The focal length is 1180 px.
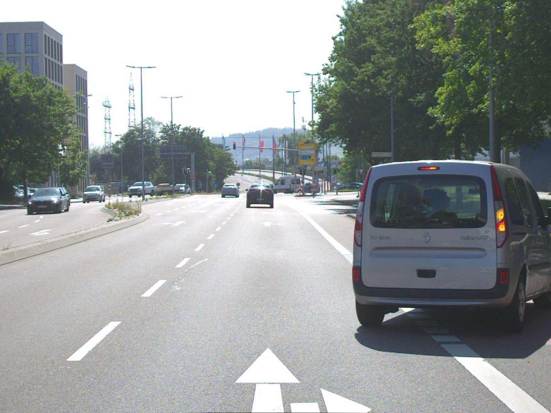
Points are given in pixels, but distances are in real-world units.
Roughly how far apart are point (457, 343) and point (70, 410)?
15.3 feet

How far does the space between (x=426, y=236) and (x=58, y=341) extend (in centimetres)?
377

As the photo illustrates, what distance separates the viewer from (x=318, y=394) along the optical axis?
8.67 m

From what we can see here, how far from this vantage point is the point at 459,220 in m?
11.7

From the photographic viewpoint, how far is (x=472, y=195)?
11821mm

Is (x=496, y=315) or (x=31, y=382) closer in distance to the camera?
(x=31, y=382)

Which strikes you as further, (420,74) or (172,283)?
(420,74)

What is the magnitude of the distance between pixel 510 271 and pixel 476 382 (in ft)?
8.70

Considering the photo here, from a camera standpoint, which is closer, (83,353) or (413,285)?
(83,353)

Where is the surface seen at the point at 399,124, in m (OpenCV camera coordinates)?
(7.30, -4.77, 69.35)

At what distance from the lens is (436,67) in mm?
53970

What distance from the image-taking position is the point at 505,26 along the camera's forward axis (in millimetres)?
31346

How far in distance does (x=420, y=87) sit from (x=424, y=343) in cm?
5354

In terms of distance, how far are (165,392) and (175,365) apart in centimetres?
114

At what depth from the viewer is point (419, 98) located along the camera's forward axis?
63162 millimetres

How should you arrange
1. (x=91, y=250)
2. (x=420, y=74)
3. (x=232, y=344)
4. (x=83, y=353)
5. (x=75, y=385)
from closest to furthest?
1. (x=75, y=385)
2. (x=83, y=353)
3. (x=232, y=344)
4. (x=91, y=250)
5. (x=420, y=74)

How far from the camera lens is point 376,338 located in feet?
38.9

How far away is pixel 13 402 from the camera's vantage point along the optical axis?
8287 mm

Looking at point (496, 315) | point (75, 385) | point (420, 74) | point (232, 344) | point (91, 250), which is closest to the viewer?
point (75, 385)

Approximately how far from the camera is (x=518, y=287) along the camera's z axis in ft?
38.2

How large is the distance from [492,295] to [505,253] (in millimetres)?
432

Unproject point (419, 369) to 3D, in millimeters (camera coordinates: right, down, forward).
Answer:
(1199, 1348, 9825)

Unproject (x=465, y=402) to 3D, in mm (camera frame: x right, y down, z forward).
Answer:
(1347, 1385, 8382)
